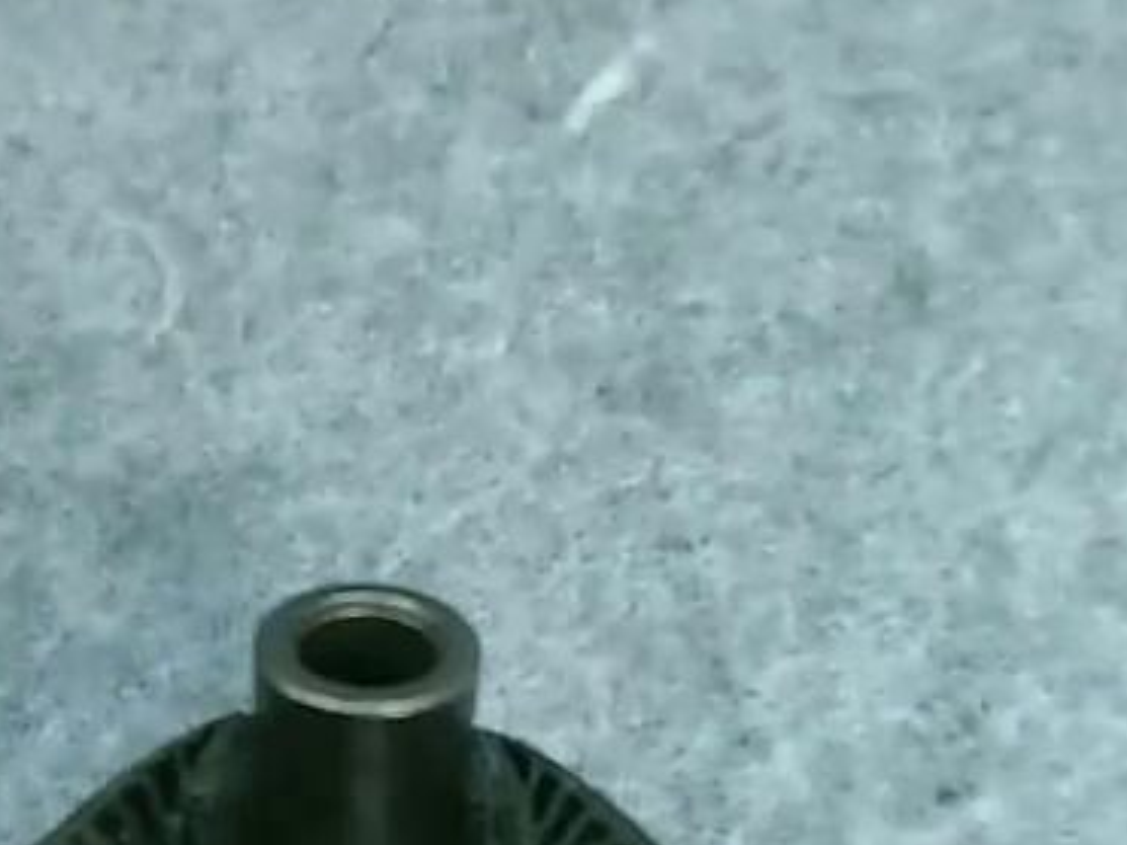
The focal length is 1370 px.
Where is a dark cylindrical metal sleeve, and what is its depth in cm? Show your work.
Pixel: (369, 670)
Edge pixels: (254, 797), (463, 812)
Size in the image = sqrt((463 - 254)**2 + (812 - 797)**2) = 210 px
Actual size ~ 1.8 cm
Depth = focal length * actual size / size in the image = 1370 * 1.8 / 210 = 11.7 cm
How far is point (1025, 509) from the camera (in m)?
0.149
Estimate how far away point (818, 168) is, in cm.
15.3
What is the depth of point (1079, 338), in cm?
15.0
